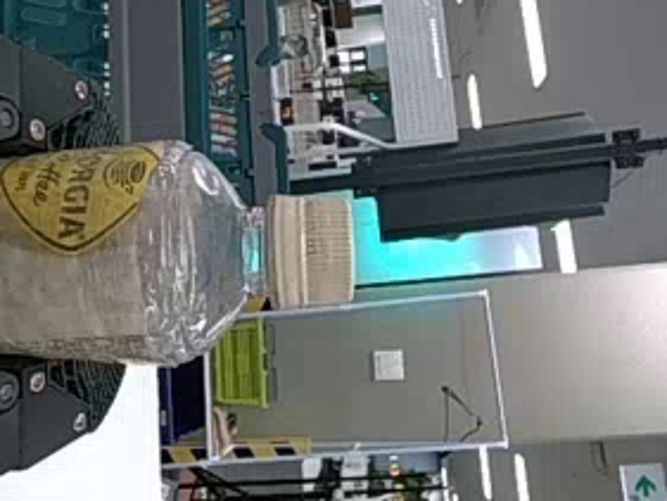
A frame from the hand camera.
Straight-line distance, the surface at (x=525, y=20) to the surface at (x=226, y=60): 4.70 meters.
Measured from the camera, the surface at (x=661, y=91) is 2.81 meters away.
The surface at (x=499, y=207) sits 1.62 meters from the camera.
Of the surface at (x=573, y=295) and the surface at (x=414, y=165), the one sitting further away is the surface at (x=573, y=295).
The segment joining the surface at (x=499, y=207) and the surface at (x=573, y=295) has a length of 0.83 meters.
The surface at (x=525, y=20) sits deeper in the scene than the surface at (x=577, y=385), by 2.43 meters.
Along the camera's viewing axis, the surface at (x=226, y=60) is 0.63 meters out.
